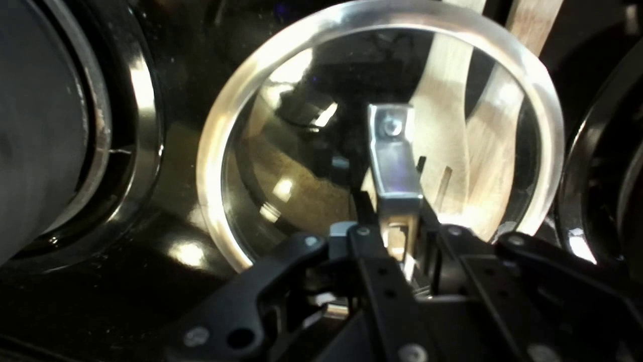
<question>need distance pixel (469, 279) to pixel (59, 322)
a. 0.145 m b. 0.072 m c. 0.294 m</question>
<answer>c. 0.294 m</answer>
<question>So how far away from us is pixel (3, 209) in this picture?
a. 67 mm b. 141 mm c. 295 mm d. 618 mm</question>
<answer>b. 141 mm</answer>
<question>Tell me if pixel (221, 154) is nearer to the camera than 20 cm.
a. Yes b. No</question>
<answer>a. Yes</answer>
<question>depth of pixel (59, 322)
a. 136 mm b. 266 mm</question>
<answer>b. 266 mm</answer>
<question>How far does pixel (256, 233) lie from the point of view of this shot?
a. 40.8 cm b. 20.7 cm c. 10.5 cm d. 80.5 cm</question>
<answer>b. 20.7 cm</answer>
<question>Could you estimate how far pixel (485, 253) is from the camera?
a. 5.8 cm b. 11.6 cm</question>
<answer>b. 11.6 cm</answer>
